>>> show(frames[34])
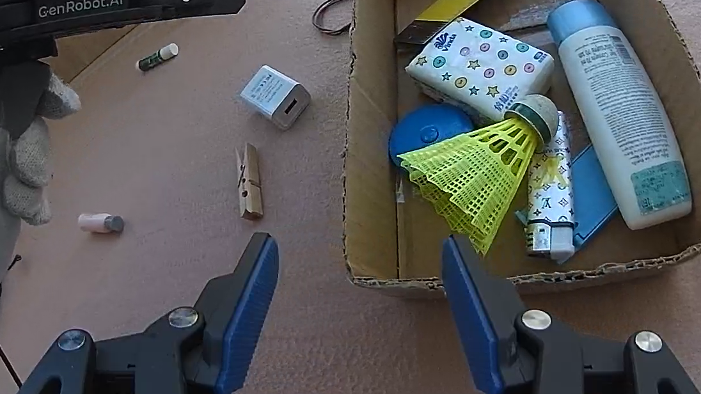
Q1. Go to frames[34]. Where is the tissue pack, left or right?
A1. right

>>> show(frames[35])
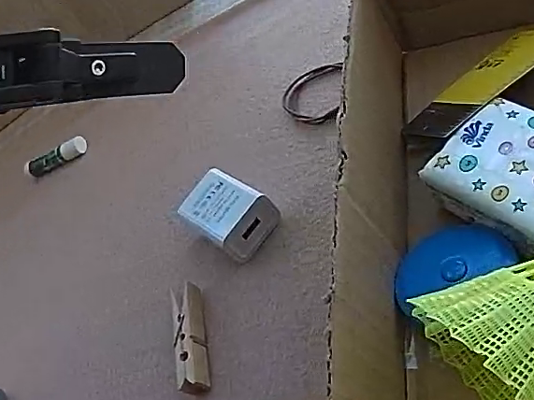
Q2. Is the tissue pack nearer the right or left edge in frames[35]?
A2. right

